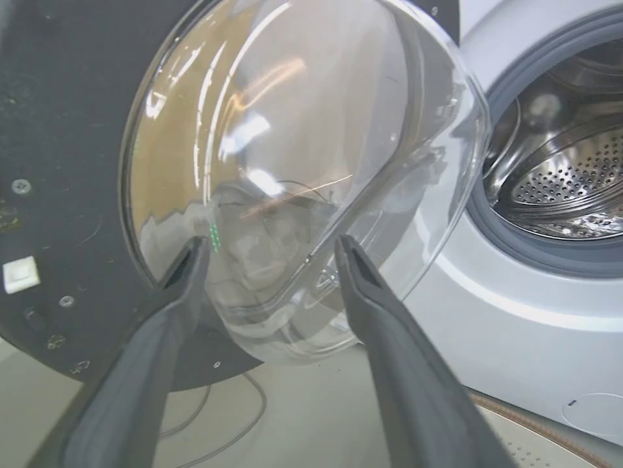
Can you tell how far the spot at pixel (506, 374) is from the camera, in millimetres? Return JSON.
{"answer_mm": 591}
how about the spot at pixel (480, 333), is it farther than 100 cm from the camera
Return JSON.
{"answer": false}
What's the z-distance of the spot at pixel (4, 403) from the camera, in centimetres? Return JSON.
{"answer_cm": 51.9}
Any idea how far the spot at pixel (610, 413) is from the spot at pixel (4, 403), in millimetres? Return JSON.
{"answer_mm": 1084}
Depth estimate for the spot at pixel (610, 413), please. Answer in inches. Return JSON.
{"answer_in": 21.7}
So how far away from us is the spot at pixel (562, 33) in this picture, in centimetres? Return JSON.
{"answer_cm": 36.0}
